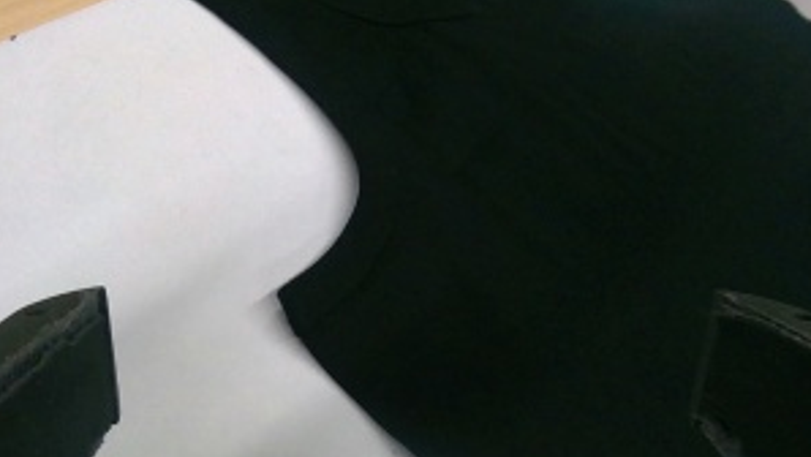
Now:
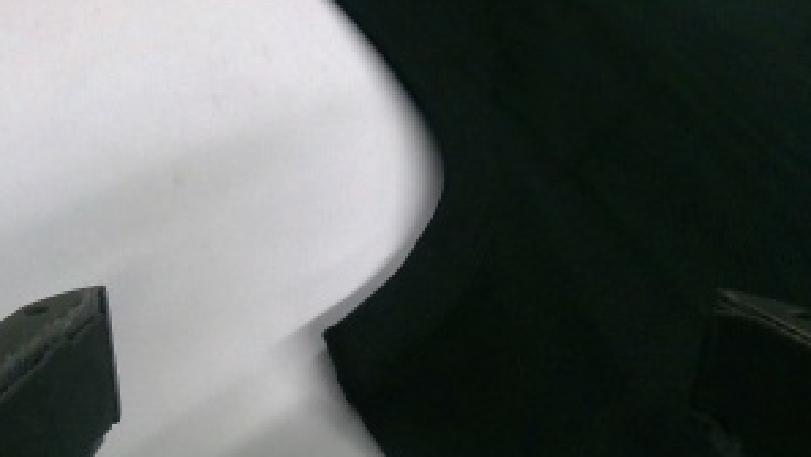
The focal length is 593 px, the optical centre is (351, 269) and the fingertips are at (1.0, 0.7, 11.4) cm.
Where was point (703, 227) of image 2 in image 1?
[565, 201]
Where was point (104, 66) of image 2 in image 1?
[129, 141]
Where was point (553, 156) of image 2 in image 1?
[444, 162]
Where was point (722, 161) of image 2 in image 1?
[584, 151]
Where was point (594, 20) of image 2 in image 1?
[482, 58]
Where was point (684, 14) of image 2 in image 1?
[560, 42]
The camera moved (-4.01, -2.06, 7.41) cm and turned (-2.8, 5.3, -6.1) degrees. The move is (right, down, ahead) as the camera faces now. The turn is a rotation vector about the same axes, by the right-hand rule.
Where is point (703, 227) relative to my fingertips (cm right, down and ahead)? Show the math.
Same point in image 1: (565, 201)
Lens distortion: small
Corrected for the turn = (565, 201) rotated by (2.8, -5.3, 6.1) degrees = (513, 194)
Shift in x = 513 - 703 = -190 px
Pixels from centre = 513 - 351 = 162 px
Depth = (focal length × move right - pixels from centre × move ahead) / shift = (593 × (-4.01) - 162 × 7.41) / (-190) = (-2377.93 - 1200.42) / (-190) = -3578.35 / (-190) = 18.8 cm
Right of the camera ≈ 11.3 cm
Down from the camera ≈ -1.4 cm
From the fingertips = (right, down, depth) - fingertips = (11.3, -1.4, 18.8) - (1.0, 0.7, 11.4) = (10.3, -2.1, 7.4) cm
Between the fingers? no
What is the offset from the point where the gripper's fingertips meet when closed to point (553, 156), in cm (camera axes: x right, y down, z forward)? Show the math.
Same point in image 1: (444, 162)
Lens distortion: small
Corrected for the turn = (444, 162) rotated by (2.8, -5.3, 6.1) degrees = (401, 141)
Shift in x = 401 - 553 = -152 px
Pixels from centre = 401 - 351 = 50 px
Depth = (focal length × move right - pixels from centre × move ahead) / shift = (593 × (-4.01) - 50 × 7.41) / (-152) = (-2377.93 - 370.5) / (-152) = -2748.43 / (-152) = 18.1 cm
Right of the camera = (x - centre x) × depth / focal length = (553 - 351) × 18.1 / 593 = 6.2 cm
Down from the camera = (y - centre y) × depth / focal length = (156 - 269) × 18.1 / 593 = -3.4 cm
From the fingertips = (right, down, depth) - fingertips = (6.2, -3.4, 18.1) - (1.0, 0.7, 11.4) = (5.2, -4.1, 6.7) cm
Between the fingers? no
